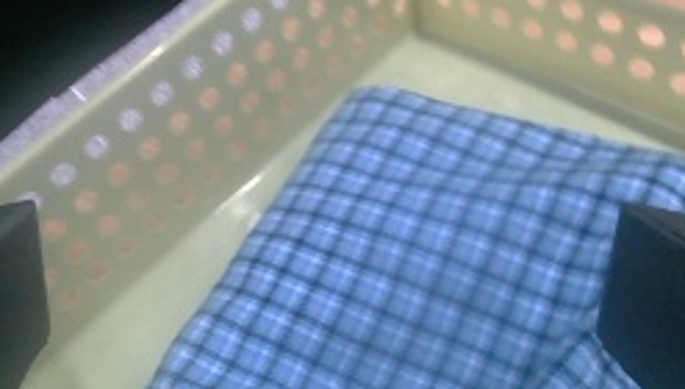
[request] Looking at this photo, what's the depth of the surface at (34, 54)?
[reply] 36.3 in
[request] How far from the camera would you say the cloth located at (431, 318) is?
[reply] 7.0 in
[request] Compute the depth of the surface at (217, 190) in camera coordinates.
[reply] 9.9 in
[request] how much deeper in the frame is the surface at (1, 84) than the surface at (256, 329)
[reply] 28.7 in
